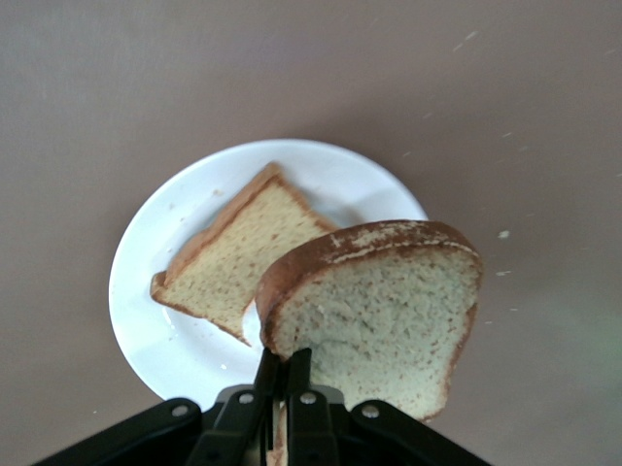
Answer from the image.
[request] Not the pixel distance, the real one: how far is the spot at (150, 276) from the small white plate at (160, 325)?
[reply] About 3.8cm.
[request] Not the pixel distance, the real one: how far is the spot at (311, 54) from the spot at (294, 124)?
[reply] About 4.5cm.
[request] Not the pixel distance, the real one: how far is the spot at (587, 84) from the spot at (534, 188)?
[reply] About 8.2cm.
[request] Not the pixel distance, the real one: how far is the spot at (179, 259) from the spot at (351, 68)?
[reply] About 16.6cm.
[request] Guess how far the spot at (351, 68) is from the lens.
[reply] About 24.5cm.
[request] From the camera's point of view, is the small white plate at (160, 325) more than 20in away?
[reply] No.
